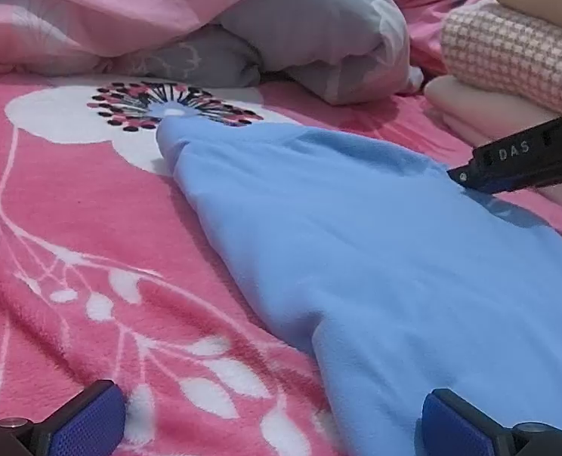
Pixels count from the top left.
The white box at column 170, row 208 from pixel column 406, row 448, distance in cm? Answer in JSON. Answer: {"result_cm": null}
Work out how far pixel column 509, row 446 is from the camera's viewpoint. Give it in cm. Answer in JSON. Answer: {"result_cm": 9.6}
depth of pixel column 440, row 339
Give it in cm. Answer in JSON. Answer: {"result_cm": 17.3}
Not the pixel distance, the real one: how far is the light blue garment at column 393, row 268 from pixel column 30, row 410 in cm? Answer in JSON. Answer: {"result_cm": 13.3}
